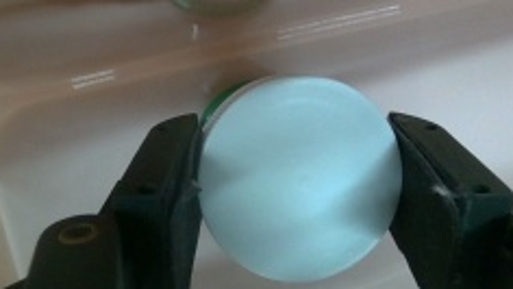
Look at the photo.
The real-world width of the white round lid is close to 39 mm.
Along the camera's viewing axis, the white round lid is 90 mm out.
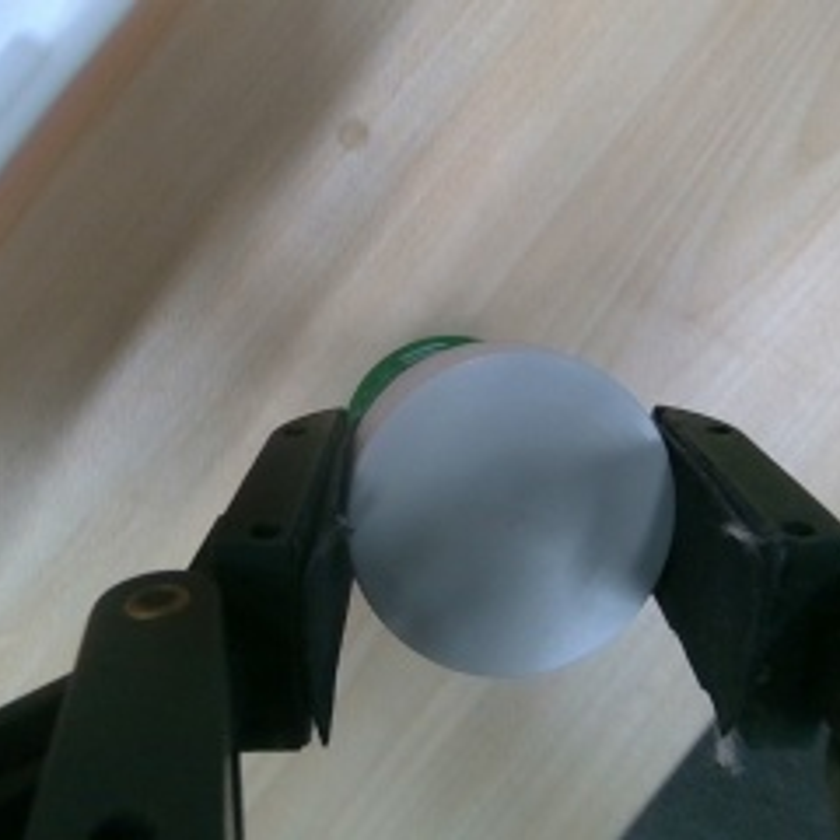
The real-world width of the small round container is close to 40 mm.
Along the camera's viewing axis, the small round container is 90 mm out.
